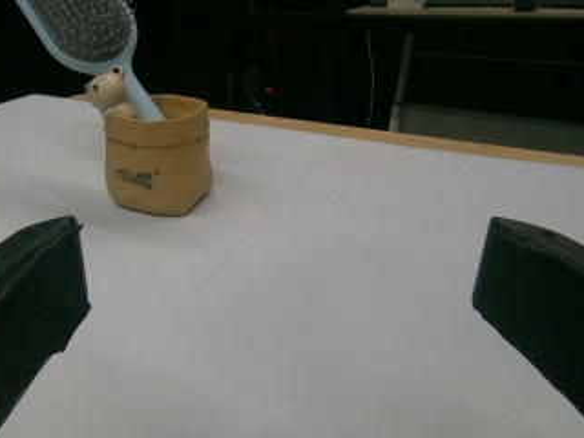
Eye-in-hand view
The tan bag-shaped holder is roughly 78 mm across.
